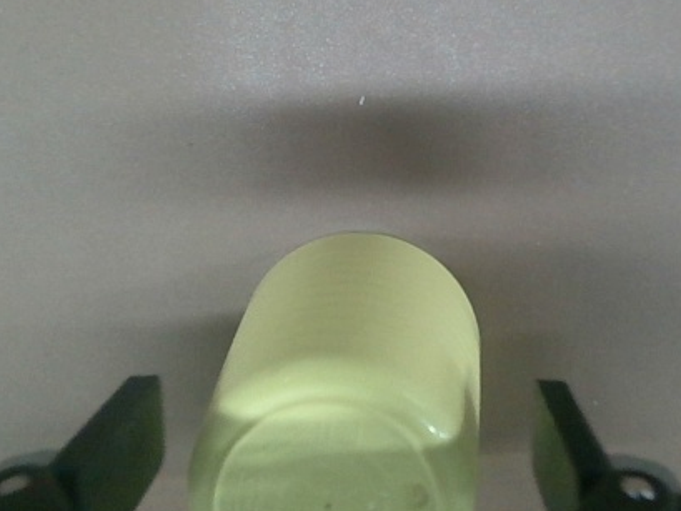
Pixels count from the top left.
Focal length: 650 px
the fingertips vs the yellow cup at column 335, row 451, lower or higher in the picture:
higher
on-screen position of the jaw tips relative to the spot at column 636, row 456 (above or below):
above
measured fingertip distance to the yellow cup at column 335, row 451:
2 inches
